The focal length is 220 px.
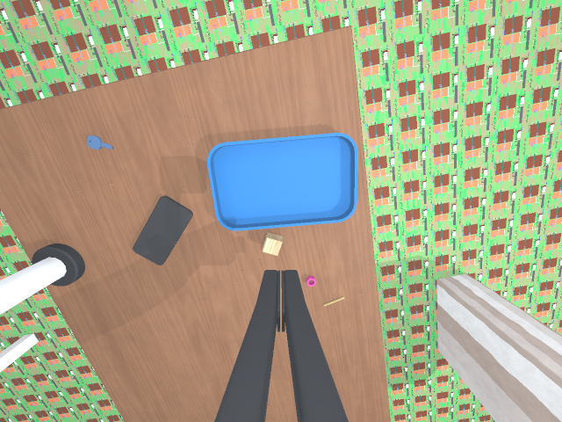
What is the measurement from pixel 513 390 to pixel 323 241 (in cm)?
145.1

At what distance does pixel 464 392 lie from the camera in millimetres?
1776

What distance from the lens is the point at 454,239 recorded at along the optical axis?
4.604ft

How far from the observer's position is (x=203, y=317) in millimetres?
501

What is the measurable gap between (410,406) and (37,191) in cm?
267.8

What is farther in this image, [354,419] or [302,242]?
[354,419]

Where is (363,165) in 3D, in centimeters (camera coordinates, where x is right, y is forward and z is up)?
(15.7, 41.3, 8.6)

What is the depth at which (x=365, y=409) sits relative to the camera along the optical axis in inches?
23.25

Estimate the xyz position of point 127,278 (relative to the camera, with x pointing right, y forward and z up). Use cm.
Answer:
(-33.4, 47.0, -14.6)

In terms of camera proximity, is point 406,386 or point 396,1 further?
point 406,386

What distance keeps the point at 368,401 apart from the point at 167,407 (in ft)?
1.770

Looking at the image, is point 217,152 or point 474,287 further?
point 474,287

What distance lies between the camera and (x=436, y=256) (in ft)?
4.705

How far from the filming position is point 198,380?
0.553 m

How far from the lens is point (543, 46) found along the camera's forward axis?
1.116 metres

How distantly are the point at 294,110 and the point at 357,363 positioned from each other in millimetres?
611

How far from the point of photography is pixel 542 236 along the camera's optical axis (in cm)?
140.8

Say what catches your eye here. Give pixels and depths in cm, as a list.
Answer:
- key (97, 142): 39.1 cm
- nut (311, 283): 47.5 cm
- tray (284, 181): 41.6 cm
- phone (162, 230): 43.3 cm
- cube (272, 243): 42.0 cm
